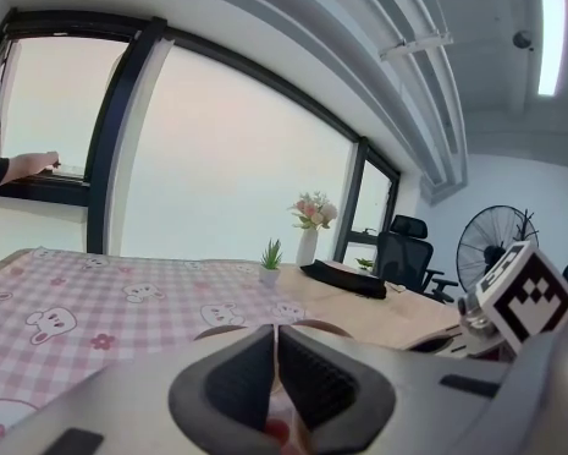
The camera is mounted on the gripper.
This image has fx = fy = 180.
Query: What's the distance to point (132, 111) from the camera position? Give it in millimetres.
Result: Depth: 631 millimetres.
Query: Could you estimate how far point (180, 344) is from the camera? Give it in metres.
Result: About 0.223 metres.
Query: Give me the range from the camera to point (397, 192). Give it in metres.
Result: Looks like 2.104 metres.
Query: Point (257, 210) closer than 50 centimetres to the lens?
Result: nope
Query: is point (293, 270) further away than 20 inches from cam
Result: yep
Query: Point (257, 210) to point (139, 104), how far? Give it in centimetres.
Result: Around 86.4 centimetres, point to point.
